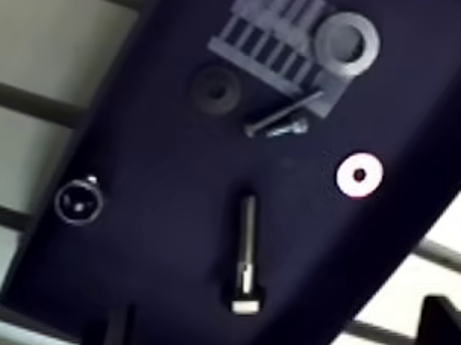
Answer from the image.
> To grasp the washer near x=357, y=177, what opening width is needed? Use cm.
about 1.9 centimetres
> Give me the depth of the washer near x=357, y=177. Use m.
about 0.215 metres
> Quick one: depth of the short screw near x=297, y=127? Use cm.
about 19.7 centimetres
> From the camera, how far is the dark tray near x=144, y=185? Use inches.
about 8.5 inches
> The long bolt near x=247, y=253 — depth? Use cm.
about 22.0 centimetres
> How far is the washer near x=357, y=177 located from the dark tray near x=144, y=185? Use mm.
about 81 millimetres
